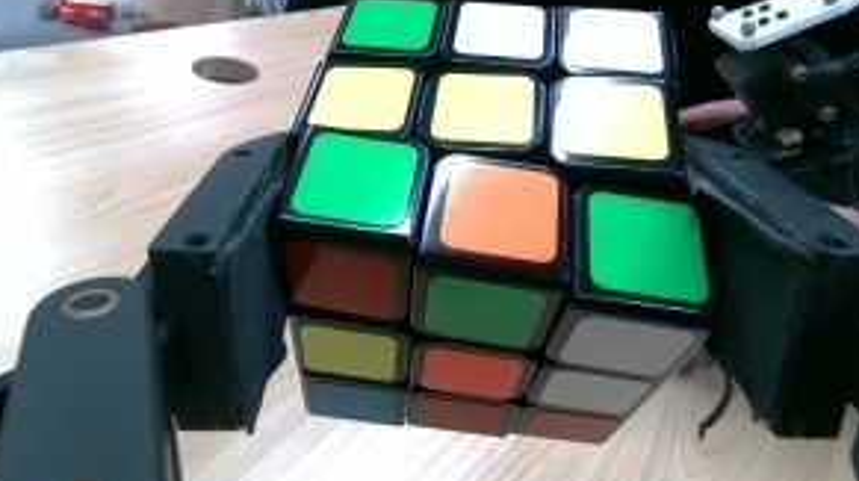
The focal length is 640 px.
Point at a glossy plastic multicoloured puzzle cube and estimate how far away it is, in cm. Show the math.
Location: (488, 237)
Opposite edges: (282, 206), (701, 231)
Span in pixels = √((701 - 282)² + (231 - 206)²) = 420 px
Real span ≈ 5.6 cm
Depth = focal length · real span / span in pixels = 640 · 5.6 / 420 = 8.5 cm
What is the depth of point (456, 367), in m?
0.099
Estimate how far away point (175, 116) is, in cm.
40.6
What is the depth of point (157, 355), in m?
0.063
